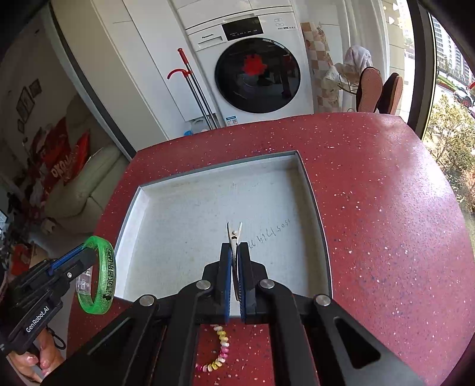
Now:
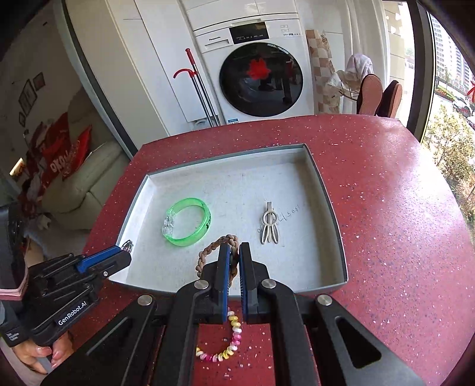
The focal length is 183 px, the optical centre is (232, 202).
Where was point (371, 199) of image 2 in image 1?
[368, 209]
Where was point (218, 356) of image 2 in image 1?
[208, 367]
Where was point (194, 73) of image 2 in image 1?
[188, 73]
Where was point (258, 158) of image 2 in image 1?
[248, 167]
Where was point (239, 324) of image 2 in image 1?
[227, 339]
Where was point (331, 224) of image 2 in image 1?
[320, 239]
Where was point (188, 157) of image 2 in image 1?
[181, 165]
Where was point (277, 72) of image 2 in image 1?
[274, 67]
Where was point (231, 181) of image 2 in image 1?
[221, 192]
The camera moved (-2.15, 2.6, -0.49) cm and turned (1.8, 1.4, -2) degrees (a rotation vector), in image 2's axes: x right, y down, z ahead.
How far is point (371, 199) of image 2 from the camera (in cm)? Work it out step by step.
In image 1: (368, 209)
Lens distortion: too large to triangulate
Depth by eye ≈ 20.3 cm
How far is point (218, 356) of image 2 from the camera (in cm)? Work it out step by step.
In image 1: (208, 367)
Lens distortion: too large to triangulate
Depth by eye ≈ 13.6 cm
